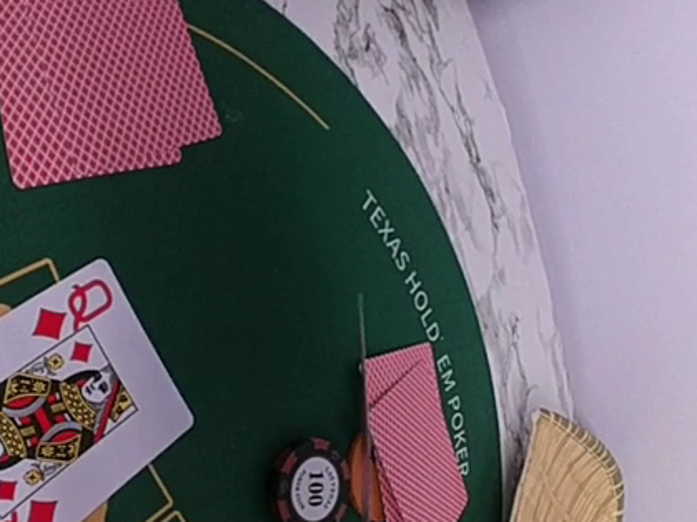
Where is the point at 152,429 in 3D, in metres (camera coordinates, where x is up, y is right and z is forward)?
(-0.053, -0.063, 0.171)

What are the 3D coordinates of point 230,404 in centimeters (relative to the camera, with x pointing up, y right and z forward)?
(-5.1, -4.2, 19.6)

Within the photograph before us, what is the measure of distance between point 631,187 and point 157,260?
35.0cm

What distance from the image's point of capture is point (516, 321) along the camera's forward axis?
0.382 m

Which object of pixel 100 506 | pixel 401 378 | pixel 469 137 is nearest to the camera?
pixel 100 506

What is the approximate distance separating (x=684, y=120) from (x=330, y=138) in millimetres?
269

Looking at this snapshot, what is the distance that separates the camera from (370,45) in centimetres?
30.0

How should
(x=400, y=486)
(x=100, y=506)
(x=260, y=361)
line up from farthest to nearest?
(x=400, y=486) > (x=260, y=361) > (x=100, y=506)

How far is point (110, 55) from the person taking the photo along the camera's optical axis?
0.587 ft

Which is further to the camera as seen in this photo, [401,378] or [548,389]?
[548,389]

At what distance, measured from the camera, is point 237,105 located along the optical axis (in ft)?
0.720

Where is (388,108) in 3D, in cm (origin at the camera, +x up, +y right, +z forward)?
(8.2, 2.1, 30.2)

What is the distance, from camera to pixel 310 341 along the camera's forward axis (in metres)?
0.230

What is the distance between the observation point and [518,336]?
1.249 ft

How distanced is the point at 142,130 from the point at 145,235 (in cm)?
3.7

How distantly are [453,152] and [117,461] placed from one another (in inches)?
10.52

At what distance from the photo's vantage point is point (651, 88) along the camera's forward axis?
36.5 centimetres

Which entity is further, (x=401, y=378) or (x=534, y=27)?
(x=534, y=27)

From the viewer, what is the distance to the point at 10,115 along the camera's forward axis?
0.492ft

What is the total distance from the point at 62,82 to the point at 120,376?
3.79 inches

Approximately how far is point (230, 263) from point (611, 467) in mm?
371

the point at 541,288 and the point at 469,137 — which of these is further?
the point at 541,288

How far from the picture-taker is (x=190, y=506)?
0.575 feet
